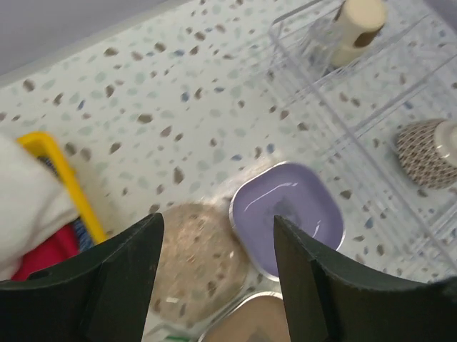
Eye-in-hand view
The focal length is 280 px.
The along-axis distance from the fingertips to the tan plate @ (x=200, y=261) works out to 3.3 in.
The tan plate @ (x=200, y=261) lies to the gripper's left.
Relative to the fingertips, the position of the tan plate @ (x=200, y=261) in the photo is lower.
